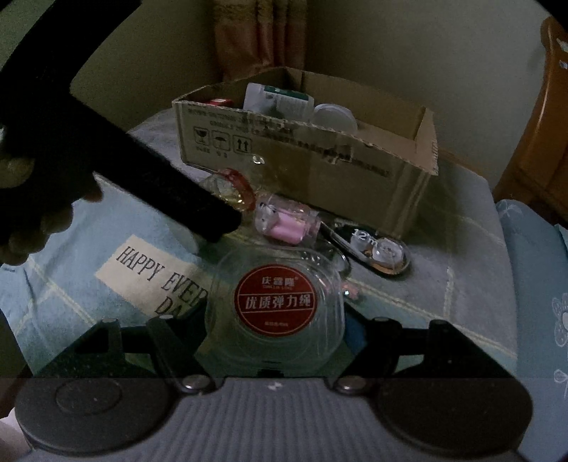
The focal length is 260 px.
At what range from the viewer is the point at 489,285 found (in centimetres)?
19.5

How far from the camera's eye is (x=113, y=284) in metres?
0.178

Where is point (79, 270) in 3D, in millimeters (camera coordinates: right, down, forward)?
(-169, 24, 181)

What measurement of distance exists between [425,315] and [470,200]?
218mm

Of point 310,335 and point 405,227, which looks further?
point 405,227

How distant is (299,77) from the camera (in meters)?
0.377

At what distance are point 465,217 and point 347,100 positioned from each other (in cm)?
25.5

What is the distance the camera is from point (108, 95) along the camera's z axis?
426mm

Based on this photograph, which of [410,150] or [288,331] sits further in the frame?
[410,150]

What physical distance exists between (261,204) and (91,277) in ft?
0.509

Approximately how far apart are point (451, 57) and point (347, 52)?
349mm

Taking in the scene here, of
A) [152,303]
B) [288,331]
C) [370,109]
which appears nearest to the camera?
[288,331]

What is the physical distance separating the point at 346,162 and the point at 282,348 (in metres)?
0.143

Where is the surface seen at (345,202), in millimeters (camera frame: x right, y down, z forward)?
(60, -35, 217)

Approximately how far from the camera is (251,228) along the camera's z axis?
218 mm

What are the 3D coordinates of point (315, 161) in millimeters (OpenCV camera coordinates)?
(32, -66, 205)

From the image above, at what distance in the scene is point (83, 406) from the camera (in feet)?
0.124

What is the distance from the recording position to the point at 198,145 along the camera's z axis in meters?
0.251

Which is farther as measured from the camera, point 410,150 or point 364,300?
point 410,150

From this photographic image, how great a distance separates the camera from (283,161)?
8.65 inches

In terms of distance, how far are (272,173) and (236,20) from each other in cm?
54.9

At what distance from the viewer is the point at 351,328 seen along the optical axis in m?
0.109

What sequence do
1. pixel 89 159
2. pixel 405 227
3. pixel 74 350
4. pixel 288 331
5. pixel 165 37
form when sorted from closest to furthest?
pixel 74 350
pixel 89 159
pixel 288 331
pixel 405 227
pixel 165 37
